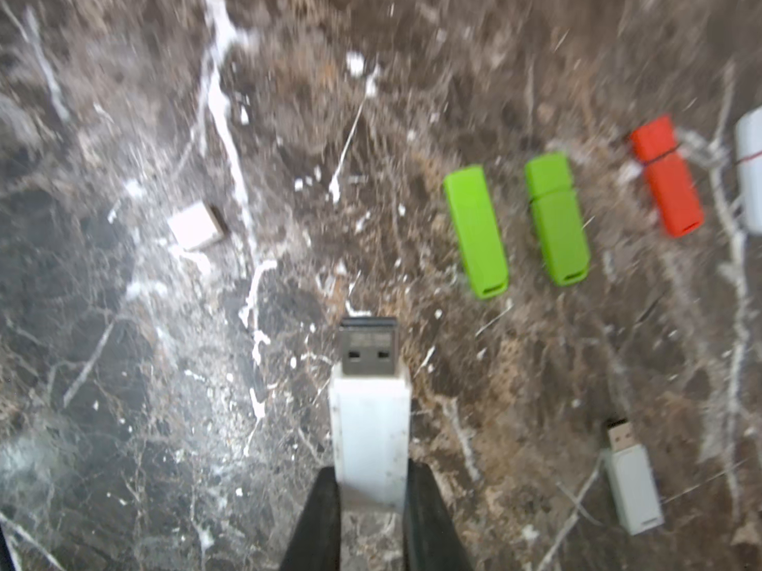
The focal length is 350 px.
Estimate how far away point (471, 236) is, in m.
0.166
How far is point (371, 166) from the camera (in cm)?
17.0
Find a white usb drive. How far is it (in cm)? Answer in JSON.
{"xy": [626, 458], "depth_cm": 17.8}
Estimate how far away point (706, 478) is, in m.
0.190
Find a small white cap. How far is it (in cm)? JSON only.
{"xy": [194, 225], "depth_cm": 15.8}
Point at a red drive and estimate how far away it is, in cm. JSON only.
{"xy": [653, 139], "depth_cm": 17.2}
